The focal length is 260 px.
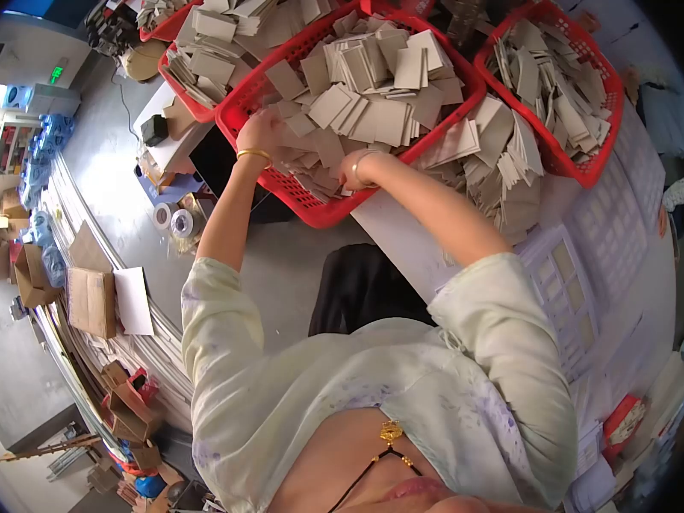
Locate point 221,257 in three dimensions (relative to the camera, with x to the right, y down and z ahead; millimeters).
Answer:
(-171, 1, 348)

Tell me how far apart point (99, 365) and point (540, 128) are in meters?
3.254

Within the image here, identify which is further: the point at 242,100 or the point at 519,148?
the point at 242,100

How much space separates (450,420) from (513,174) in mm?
411

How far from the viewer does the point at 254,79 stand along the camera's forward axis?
43.6cm

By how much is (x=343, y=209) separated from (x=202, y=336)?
1.027 ft

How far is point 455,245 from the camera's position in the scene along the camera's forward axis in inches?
11.88

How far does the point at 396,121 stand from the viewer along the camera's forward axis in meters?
0.449

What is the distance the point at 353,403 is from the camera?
246 millimetres

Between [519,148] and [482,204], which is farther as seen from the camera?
[482,204]

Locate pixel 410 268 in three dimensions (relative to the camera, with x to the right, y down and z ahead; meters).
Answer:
(0.163, 0.028, 0.612)

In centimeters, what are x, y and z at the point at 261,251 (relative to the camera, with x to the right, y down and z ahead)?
(-47.6, -3.3, 150.8)

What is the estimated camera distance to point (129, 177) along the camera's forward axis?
144.4 centimetres

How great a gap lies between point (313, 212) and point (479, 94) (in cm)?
41.2

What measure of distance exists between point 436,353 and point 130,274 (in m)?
2.141

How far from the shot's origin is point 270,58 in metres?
0.419

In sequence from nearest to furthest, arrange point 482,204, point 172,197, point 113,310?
1. point 482,204
2. point 172,197
3. point 113,310

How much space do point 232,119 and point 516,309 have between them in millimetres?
572

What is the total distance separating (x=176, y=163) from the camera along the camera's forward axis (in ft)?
3.514

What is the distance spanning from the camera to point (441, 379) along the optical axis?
254 millimetres

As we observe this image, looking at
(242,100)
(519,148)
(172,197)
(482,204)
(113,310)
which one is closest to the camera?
(519,148)

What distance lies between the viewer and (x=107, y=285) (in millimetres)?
1461
